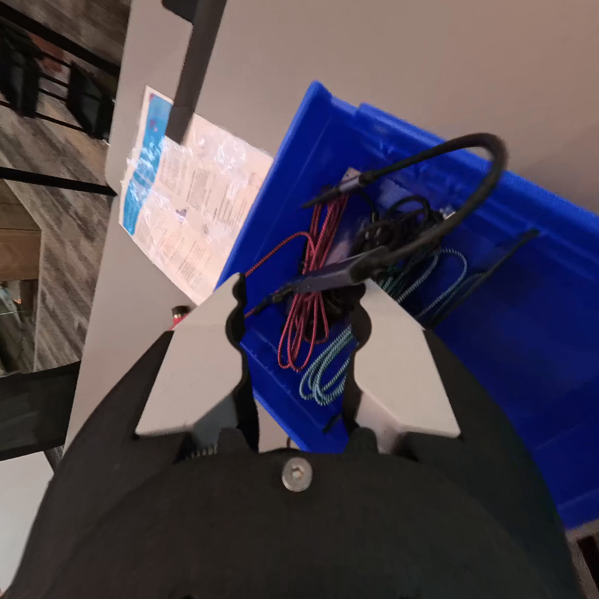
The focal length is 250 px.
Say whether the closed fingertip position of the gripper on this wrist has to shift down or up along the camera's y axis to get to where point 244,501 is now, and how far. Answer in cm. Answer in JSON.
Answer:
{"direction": "down", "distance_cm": 5.2}

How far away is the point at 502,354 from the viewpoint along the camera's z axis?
20.4 cm

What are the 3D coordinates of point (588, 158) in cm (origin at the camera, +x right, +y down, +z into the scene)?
(19.0, -9.3, 16.5)

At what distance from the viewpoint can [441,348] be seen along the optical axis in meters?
0.08

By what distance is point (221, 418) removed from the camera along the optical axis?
2.64 inches

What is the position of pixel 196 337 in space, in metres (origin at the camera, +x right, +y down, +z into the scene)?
(-0.036, 0.013, 0.088)

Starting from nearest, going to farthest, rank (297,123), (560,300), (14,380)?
(297,123), (560,300), (14,380)

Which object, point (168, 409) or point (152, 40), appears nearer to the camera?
point (168, 409)

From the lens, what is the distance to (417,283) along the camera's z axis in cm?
20.6

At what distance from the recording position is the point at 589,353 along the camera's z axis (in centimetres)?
17.8

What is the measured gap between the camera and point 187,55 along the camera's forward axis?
31.7 centimetres

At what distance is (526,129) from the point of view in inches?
7.00

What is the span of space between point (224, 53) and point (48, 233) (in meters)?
3.01

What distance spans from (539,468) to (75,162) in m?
2.72

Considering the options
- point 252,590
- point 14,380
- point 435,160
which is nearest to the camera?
point 252,590

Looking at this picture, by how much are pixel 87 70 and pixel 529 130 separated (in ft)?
7.98

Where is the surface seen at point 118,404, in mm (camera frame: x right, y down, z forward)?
(-48, 28, 66)

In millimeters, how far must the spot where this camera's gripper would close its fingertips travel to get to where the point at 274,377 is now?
121

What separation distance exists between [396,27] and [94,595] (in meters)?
0.33

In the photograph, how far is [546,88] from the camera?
0.557ft

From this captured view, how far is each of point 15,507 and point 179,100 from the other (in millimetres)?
4824

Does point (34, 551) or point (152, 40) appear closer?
point (34, 551)

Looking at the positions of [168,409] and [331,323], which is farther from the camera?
[331,323]

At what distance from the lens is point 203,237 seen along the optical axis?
356 millimetres

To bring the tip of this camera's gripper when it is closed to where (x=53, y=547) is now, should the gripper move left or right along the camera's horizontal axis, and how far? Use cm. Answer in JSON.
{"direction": "left", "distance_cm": 4.3}

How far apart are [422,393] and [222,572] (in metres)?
0.06

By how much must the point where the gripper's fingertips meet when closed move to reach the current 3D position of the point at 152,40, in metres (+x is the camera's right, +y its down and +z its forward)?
(-0.201, -0.338, 0.191)
